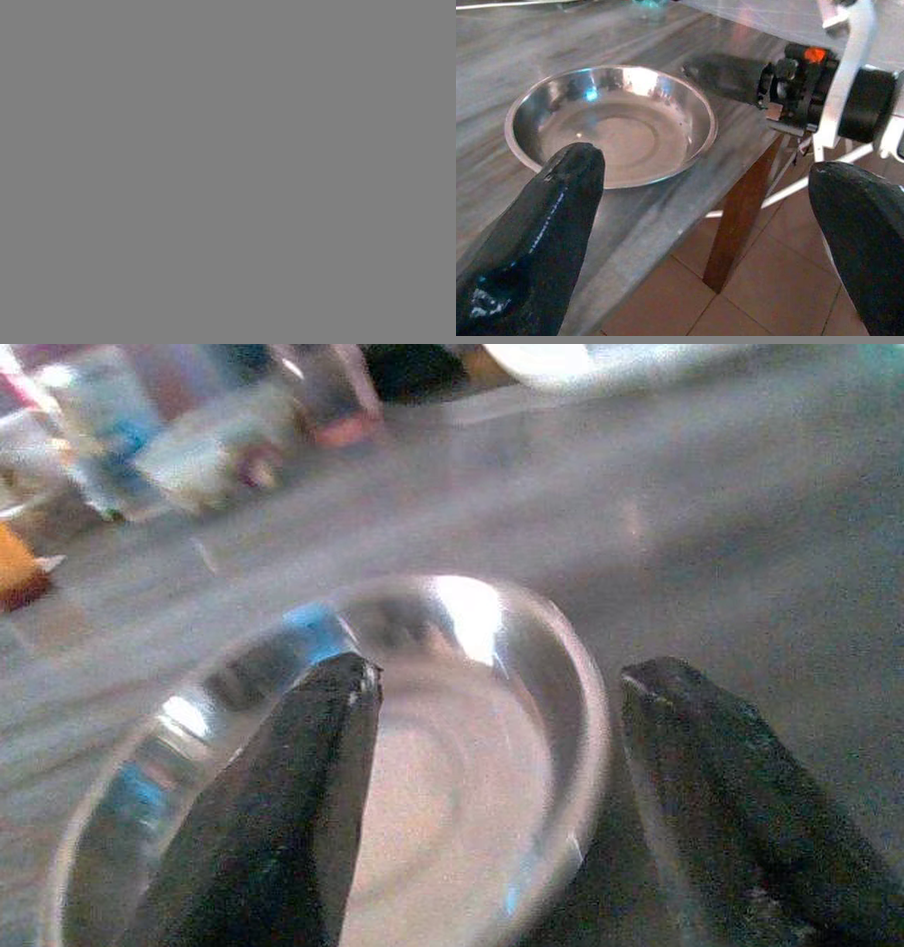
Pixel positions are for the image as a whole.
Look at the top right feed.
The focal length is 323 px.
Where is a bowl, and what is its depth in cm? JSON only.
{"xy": [612, 123], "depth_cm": 28.3}
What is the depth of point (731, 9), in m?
0.569
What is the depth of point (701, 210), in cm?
22.4
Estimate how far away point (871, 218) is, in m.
0.073
